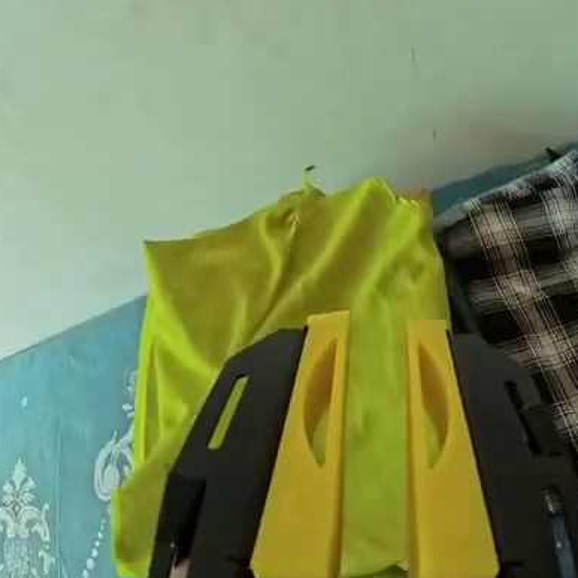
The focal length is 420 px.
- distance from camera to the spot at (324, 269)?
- 39.5 cm.
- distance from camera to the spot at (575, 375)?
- 33.9 cm.
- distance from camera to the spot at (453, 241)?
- 46.6 cm.
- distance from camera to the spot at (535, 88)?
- 51.9 cm.
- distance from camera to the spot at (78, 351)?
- 93.9 cm.
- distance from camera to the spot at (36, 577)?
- 66.3 cm.
